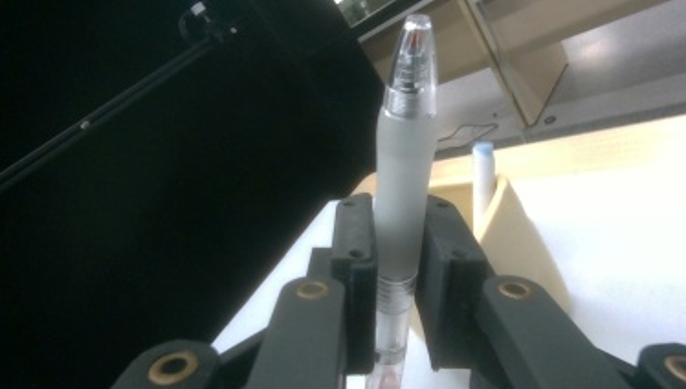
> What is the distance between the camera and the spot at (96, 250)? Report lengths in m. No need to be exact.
Around 1.11m
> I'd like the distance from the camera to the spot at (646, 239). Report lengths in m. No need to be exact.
Around 0.27m
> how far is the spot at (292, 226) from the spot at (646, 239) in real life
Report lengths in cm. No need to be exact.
Around 127cm
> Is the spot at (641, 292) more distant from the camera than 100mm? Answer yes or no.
Yes
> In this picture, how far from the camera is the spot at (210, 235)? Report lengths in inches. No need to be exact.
Around 51in
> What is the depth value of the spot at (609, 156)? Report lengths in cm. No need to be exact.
Around 38cm
